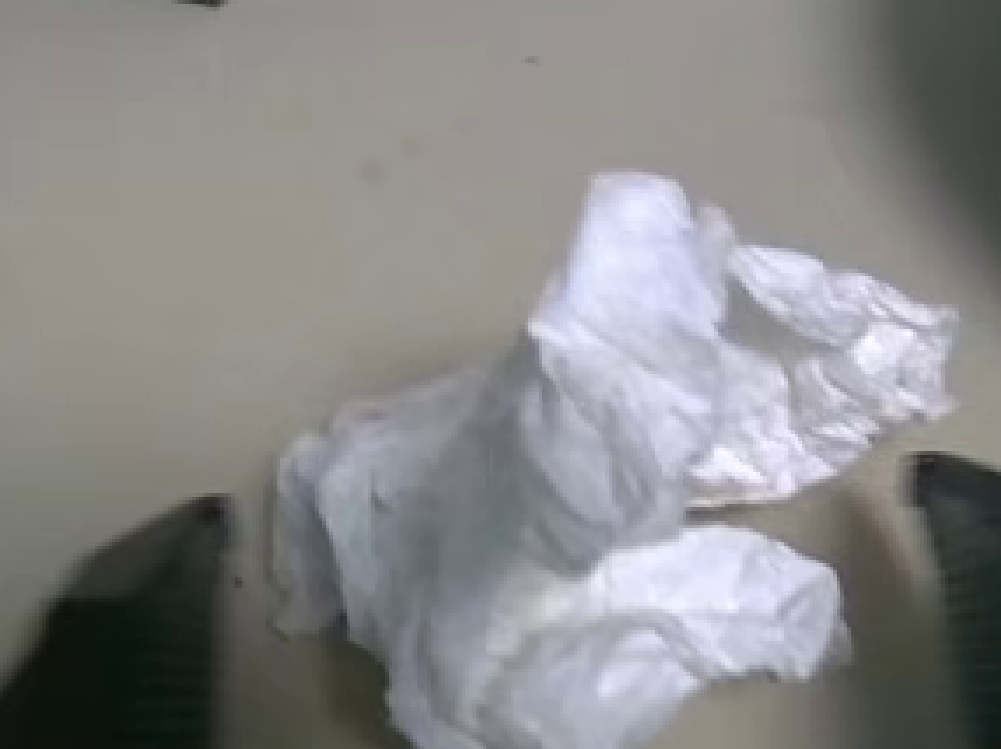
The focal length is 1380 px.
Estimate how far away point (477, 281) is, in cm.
16.2
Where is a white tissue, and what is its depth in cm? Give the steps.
Location: (491, 519)
Opposite edges: (513, 350), (798, 677)
Size in the image = √((798 − 513)² + (677 − 350)²) = 434 px
True size ≈ 3.9 cm
Distance from the camera = focal length × true size ÷ size in the image = 1380 × 3.9 ÷ 434 = 12.4 cm
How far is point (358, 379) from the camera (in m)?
0.15
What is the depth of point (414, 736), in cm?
11.8
